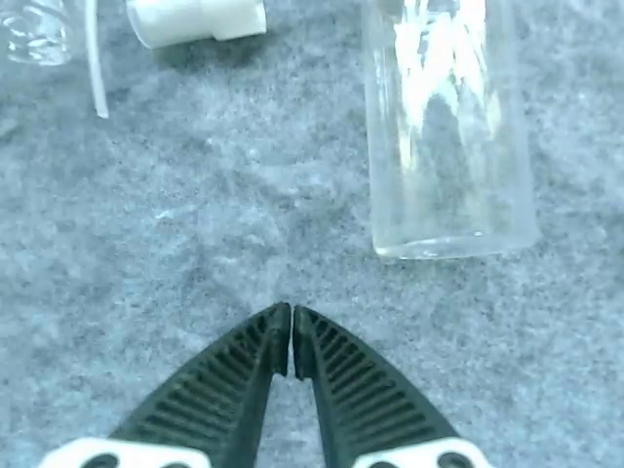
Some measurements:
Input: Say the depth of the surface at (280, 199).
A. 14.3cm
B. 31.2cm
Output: A
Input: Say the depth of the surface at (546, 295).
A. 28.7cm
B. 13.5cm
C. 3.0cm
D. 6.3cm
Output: B
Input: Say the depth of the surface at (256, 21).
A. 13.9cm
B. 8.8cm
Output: A
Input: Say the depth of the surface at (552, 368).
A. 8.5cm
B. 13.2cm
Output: B
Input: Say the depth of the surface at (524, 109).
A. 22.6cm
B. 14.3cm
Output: B
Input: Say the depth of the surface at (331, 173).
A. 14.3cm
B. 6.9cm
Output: A
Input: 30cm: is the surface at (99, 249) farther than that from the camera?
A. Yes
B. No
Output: B
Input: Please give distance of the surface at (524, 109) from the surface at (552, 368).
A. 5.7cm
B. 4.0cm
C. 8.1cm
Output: C
